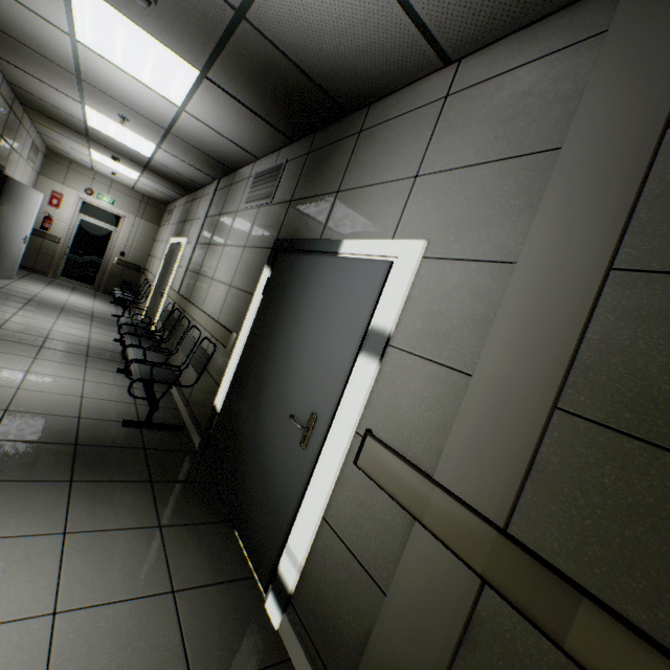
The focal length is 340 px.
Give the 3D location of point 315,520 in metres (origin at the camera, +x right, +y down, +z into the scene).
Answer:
(-0.10, 0.98, 1.77)

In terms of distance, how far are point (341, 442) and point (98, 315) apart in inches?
300

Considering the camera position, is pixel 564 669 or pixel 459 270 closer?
pixel 564 669

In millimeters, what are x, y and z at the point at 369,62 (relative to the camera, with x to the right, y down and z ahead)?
(220, -1766, 2170)

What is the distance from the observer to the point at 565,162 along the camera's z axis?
1275 mm

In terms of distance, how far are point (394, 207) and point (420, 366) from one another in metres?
1.03

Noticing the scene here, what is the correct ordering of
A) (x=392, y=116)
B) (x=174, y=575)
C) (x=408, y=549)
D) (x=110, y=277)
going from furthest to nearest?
1. (x=110, y=277)
2. (x=392, y=116)
3. (x=174, y=575)
4. (x=408, y=549)

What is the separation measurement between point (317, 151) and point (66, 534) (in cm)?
334

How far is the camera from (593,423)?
3.36 feet

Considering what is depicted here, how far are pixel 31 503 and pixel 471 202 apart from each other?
2965 mm

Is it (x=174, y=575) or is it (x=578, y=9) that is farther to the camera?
(x=174, y=575)

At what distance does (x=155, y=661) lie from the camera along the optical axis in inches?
56.6

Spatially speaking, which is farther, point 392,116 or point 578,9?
point 392,116

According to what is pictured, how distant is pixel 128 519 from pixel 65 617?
0.67 m

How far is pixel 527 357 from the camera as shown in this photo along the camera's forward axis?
3.91 feet

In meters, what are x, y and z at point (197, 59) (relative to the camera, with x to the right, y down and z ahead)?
(-1.15, -2.30, 2.80)

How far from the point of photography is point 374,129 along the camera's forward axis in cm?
245

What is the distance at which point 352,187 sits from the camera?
2.46m

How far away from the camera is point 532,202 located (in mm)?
1366

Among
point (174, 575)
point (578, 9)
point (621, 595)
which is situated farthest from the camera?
point (174, 575)

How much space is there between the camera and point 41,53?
3738 mm

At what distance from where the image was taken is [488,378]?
1.28 metres

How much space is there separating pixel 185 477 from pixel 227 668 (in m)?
1.51
